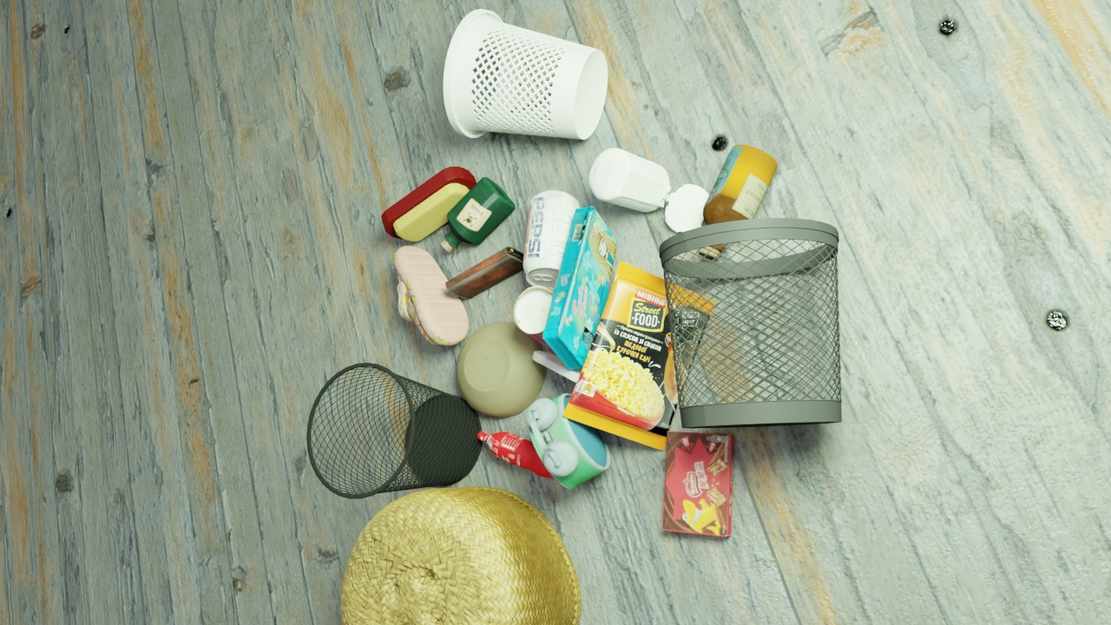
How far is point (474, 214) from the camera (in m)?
1.26
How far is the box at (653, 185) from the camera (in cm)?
113.9
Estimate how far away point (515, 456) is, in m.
1.16
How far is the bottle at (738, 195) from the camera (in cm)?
109.8
